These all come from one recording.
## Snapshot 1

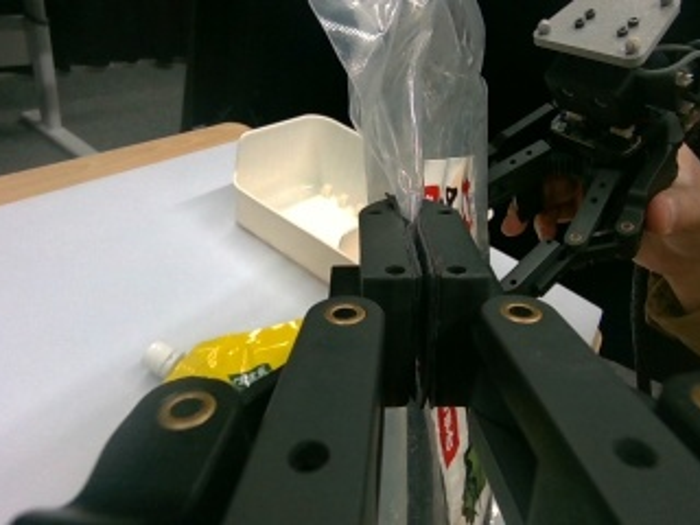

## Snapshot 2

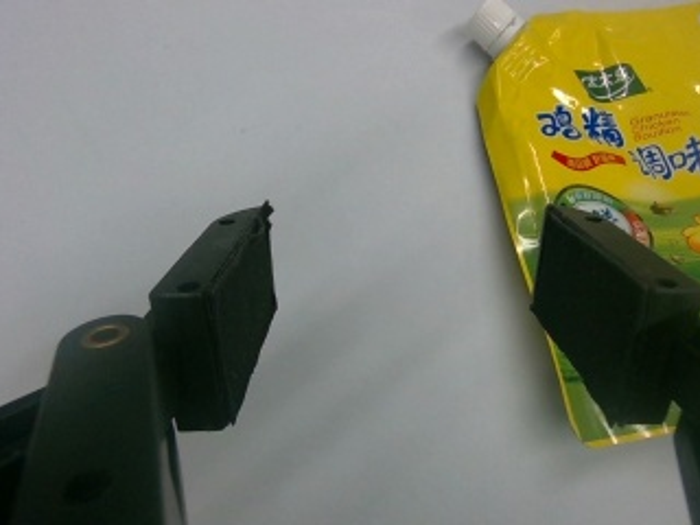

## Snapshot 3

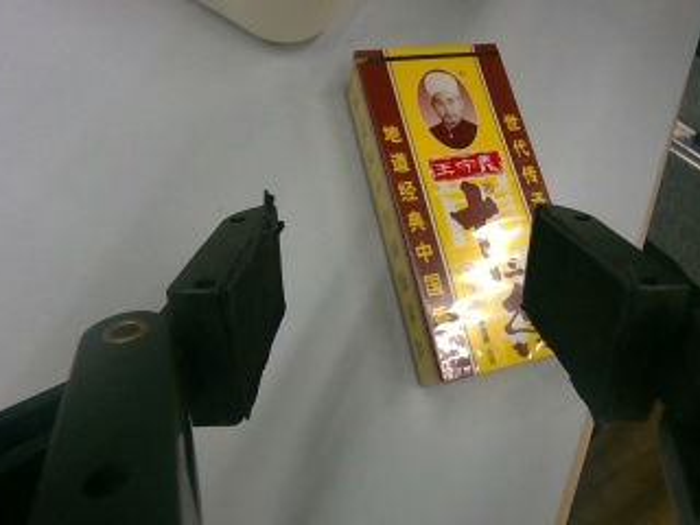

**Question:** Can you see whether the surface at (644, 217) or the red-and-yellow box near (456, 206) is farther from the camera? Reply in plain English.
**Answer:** When the surface at (644, 217) and the red-and-yellow box near (456, 206) are compared by camera distance, the farther is the surface at (644, 217).

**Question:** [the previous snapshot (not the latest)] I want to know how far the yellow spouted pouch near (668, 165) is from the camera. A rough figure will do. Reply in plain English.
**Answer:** The camera's distance to the yellow spouted pouch near (668, 165) comes out to 21 centimeters.

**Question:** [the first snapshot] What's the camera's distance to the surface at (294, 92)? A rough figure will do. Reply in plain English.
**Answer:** The distance between the lens and the surface at (294, 92) is 130 centimeters.

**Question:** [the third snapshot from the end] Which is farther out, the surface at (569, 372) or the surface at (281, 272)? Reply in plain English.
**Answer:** For the surface at (569, 372) versus the surface at (281, 272), the deeper object is the surface at (281, 272).

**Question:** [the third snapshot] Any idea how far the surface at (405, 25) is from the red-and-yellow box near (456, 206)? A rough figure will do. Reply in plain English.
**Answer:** Between the surface at (405, 25) and the red-and-yellow box near (456, 206), the distance is 10 centimeters.

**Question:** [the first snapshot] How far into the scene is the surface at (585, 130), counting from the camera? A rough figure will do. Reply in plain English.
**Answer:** Relative to the camera, the surface at (585, 130) sits at a depth of 24 centimeters.

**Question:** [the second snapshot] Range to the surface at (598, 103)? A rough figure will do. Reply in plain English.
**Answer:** The scene depth at the surface at (598, 103) is 22 centimeters.

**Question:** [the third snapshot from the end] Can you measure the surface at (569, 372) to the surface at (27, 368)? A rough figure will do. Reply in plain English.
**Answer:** The straight-line distance between the surface at (569, 372) and the surface at (27, 368) is 36 centimeters.

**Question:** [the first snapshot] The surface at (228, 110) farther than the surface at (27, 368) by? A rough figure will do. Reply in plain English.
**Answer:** The additional distance from the camera to the surface at (228, 110), beyond the surface at (27, 368), is 122 centimeters.

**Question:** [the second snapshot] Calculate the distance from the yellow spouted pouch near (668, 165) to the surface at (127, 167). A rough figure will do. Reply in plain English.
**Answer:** The straight-line distance between the yellow spouted pouch near (668, 165) and the surface at (127, 167) is 23 centimeters.

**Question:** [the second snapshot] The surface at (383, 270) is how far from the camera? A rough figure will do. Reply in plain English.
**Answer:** The estimated depth of the surface at (383, 270) from the camera is 19 centimeters.

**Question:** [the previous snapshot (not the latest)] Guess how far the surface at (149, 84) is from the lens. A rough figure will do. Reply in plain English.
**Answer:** The camera's distance to the surface at (149, 84) comes out to 21 centimeters.

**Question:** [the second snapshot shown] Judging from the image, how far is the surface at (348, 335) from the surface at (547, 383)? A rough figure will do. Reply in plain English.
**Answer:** distance from the surface at (348, 335) to the surface at (547, 383) is roughly 8 centimeters

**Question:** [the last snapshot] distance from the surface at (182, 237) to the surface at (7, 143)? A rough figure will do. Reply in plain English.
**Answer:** The distance of the surface at (182, 237) from the surface at (7, 143) is about 6 centimeters.

